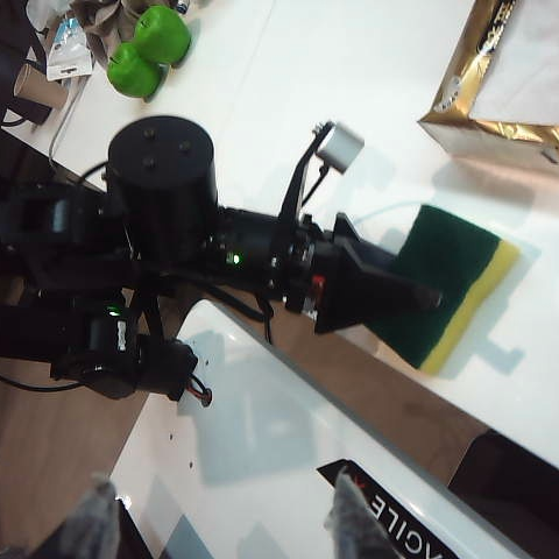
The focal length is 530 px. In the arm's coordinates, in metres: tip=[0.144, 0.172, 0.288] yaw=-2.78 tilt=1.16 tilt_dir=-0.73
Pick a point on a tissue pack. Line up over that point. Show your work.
Tissue pack: pixel (557, 150)
Going straight down, the gripper lands: right of the image
Offset right in the image ≈ 0.004 m
Offset up in the image ≈ 0.188 m
Image right, in the arm's axes = (cos(yaw), sin(yaw)) = (cos(-2.78), sin(-2.78)) = (-0.935, -0.354)
Image up, in the arm's axes = (-sin(yaw), cos(yaw)) = (0.354, -0.935)
Move = offset right * image right + offset up * image up = 0.004 * (-0.935, -0.354) + 0.188 * (0.354, -0.935) = (0.063, -0.177) m
Target = tip + move = (0.144, 0.172) + (0.063, -0.177) = (0.207, -0.005) m
Length of the move = sqrt(0.063^2 + (-0.177)^2) = 0.188 m
Lined up before moving (within 0.02 m)? 0.188 >= 0.02, so no
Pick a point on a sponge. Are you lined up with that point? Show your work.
Sponge: pixel (448, 255)
Going straight down, the gripper lands: right of the image
Offset right in the image ≈ -0.078 m
Offset up in the image ≈ 0.153 m
Image right, in the arm's axes = (cos(yaw), sin(yaw)) = (cos(-2.78), sin(-2.78)) = (-0.935, -0.354)
Image up, in the arm's axes = (-sin(yaw), cos(yaw)) = (0.354, -0.935)
Move = offset right * image right + offset up * image up = -0.078 * (-0.935, -0.354) + 0.153 * (0.354, -0.935) = (0.127, -0.115) m
Target = tip + move = (0.144, 0.172) + (0.127, -0.115) = (0.271, 0.057) m
Length of the move = sqrt(0.127^2 + (-0.115)^2) = 0.171 m
Lined up (within 0.02 m)? 0.171 >= 0.02, so no
